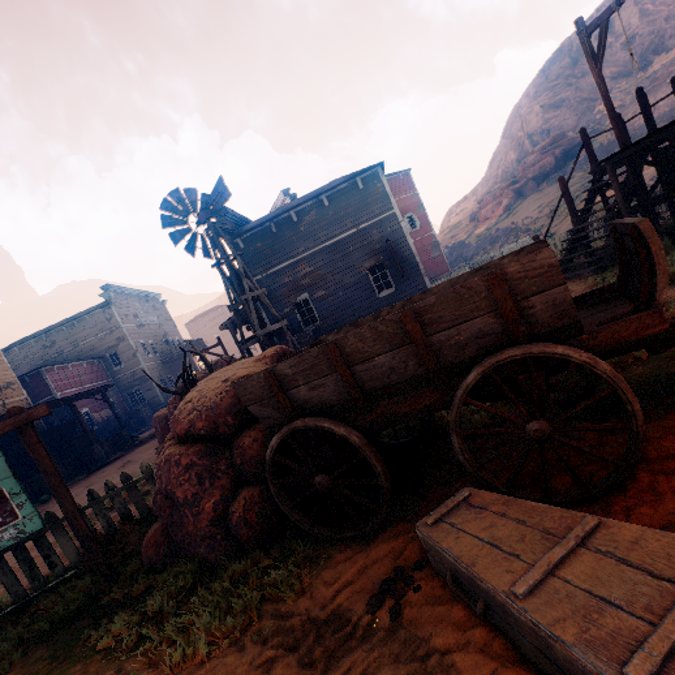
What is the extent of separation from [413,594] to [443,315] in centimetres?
179

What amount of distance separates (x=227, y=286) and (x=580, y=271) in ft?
38.0

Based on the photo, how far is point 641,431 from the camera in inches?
93.2

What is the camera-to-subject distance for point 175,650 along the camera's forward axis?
311cm

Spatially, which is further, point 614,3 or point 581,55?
point 581,55

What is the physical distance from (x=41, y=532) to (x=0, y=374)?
22971mm

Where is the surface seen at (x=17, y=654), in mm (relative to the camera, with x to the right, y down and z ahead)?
(-3244, 3237, 4180)

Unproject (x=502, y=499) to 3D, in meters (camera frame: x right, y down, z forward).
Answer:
(0.98, 0.97, 2.38)

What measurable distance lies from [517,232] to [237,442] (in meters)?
43.7

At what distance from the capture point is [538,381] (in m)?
2.73

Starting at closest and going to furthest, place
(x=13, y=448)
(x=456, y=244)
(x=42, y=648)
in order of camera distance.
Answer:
(x=42, y=648) → (x=13, y=448) → (x=456, y=244)

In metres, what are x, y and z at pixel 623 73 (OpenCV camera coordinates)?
(36.55, -33.39, 53.91)

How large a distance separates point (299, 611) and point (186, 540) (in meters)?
2.05

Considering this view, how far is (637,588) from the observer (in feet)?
4.78

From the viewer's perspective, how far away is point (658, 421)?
3071 millimetres

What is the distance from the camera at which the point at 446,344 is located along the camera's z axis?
2883 mm

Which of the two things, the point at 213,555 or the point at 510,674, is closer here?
the point at 510,674

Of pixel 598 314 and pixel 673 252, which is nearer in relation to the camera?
pixel 598 314

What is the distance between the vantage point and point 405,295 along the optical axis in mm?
20164

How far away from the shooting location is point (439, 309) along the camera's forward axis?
2818 millimetres

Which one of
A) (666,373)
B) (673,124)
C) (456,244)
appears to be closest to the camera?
(666,373)

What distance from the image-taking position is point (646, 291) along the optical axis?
2611mm

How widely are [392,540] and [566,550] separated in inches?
66.4
